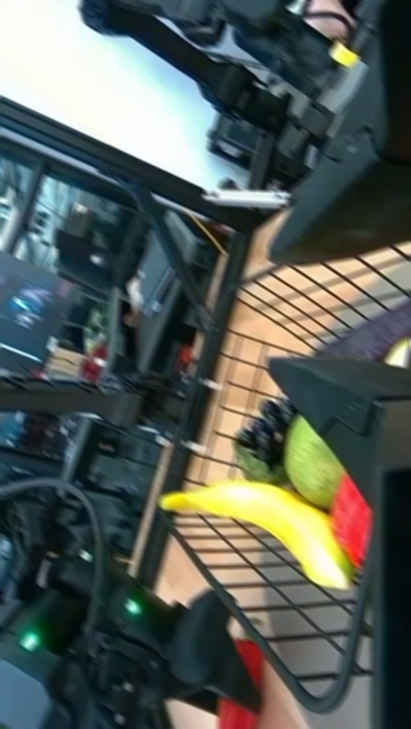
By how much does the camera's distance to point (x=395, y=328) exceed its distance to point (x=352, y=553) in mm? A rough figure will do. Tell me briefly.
46 mm, approximately.
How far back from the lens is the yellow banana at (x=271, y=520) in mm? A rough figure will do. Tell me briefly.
Estimated at 311 mm.
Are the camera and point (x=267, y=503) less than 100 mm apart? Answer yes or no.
no
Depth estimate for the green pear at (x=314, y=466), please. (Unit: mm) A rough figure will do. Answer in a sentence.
The camera is 312 mm from the green pear at (x=314, y=466).
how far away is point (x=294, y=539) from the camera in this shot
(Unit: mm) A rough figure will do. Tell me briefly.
About 287 mm.
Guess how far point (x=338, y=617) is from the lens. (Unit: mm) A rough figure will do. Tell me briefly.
Roughly 327 mm from the viewpoint.
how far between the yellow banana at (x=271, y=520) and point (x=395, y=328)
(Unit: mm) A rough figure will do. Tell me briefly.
Straight line: 160 mm.
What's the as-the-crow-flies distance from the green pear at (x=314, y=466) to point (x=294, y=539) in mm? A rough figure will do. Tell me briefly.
Around 52 mm, point to point.
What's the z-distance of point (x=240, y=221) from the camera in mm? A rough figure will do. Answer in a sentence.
The camera is 817 mm from point (x=240, y=221).
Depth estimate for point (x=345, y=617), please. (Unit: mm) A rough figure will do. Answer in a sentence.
I'd estimate 321 mm.
